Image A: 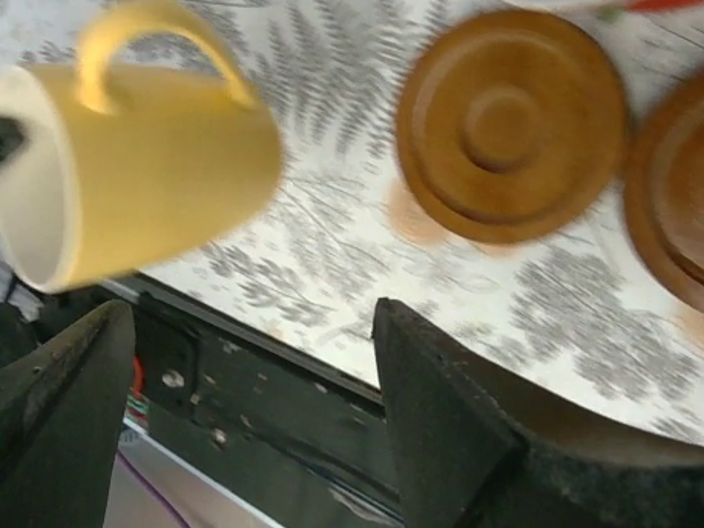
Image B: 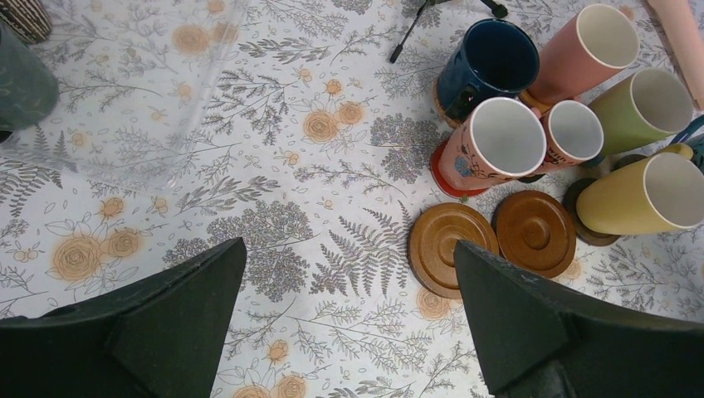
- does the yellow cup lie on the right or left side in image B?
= right
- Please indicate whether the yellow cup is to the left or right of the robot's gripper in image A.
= left
